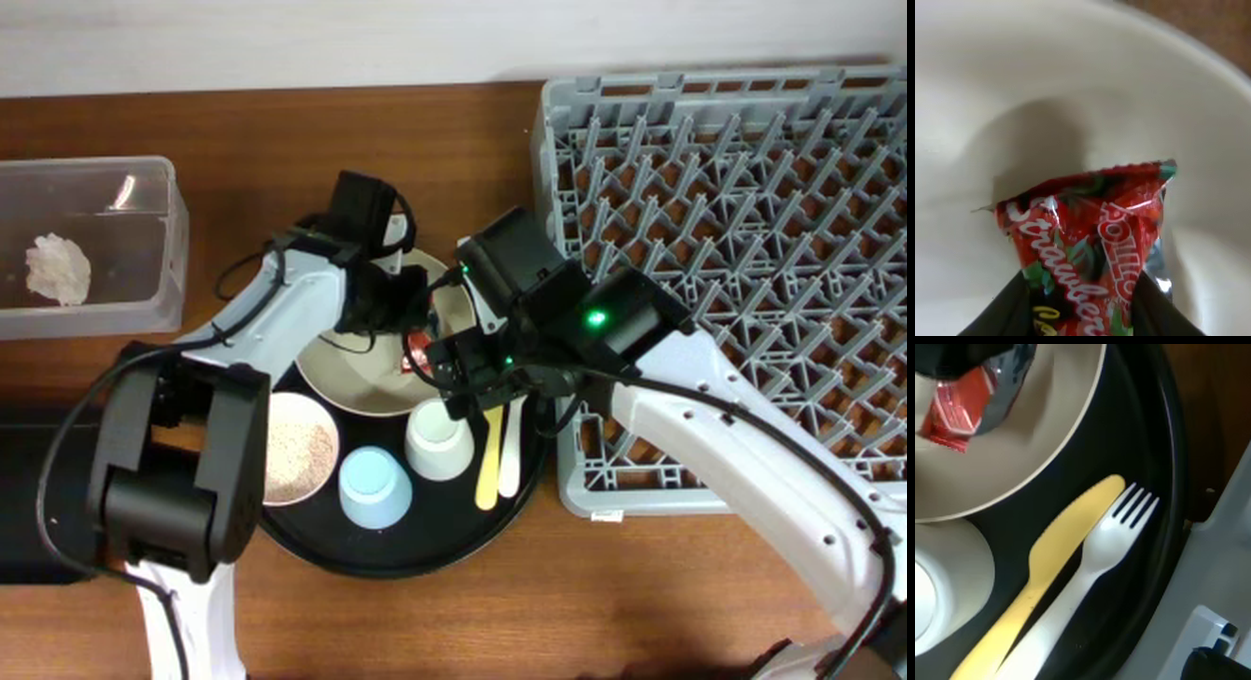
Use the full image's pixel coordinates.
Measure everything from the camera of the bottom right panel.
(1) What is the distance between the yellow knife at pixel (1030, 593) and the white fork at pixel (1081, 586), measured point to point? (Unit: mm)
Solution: About 32 mm
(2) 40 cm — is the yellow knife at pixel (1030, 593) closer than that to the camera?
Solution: Yes
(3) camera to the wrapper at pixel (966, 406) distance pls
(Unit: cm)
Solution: About 19.8 cm
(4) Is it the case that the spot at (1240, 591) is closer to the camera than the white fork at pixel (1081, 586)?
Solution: Yes
